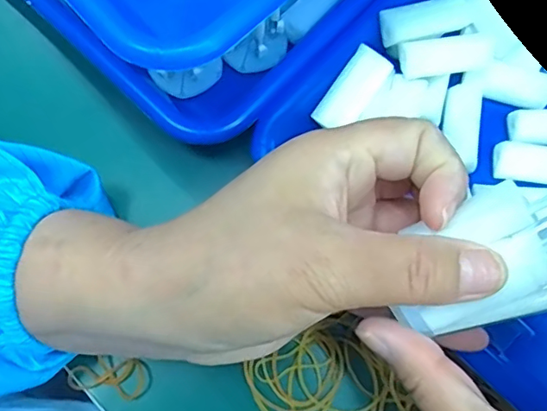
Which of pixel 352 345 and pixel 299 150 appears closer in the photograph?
pixel 299 150

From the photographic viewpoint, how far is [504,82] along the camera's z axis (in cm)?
28.3

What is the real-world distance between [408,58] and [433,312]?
0.142 metres

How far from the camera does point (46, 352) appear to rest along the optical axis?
0.773 feet

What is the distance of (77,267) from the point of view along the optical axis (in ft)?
0.629

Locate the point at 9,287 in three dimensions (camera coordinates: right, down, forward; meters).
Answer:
(-0.098, 0.031, 0.200)

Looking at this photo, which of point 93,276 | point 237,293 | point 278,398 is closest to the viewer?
point 237,293

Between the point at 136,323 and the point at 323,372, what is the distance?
4.46 inches

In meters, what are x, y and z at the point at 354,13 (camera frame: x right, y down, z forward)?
(0.041, -0.098, 0.277)

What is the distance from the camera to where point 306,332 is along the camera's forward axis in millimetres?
264

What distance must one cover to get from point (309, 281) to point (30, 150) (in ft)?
0.491

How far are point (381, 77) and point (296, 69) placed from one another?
0.044m

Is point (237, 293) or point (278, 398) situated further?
point (278, 398)

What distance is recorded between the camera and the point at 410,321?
0.189 m

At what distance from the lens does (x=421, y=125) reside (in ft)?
0.636

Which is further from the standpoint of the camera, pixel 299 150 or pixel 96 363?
pixel 96 363

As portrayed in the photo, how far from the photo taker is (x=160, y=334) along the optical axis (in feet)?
0.600

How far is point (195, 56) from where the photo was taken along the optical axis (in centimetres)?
19.2

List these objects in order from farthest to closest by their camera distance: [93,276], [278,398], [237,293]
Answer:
[278,398]
[93,276]
[237,293]

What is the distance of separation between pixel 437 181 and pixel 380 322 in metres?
0.053

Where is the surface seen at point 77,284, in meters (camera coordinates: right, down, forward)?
(-0.069, 0.028, 0.189)

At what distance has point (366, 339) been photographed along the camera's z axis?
0.617 ft

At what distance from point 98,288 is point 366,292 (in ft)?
0.299
